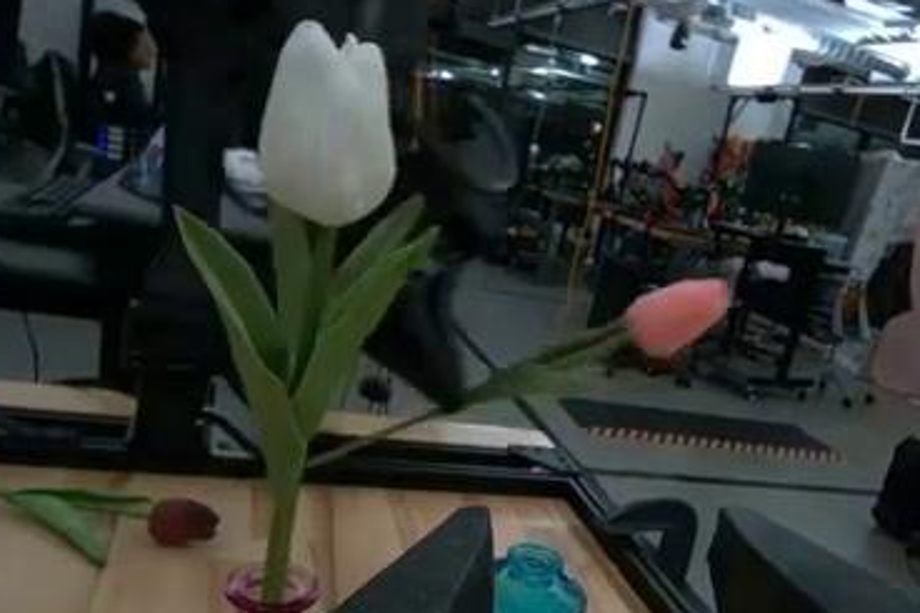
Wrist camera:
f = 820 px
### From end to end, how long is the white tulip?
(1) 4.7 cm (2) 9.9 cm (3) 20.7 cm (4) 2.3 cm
1

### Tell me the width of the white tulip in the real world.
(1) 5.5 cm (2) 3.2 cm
2

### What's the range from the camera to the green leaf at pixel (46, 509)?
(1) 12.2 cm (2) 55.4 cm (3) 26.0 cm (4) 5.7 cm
2

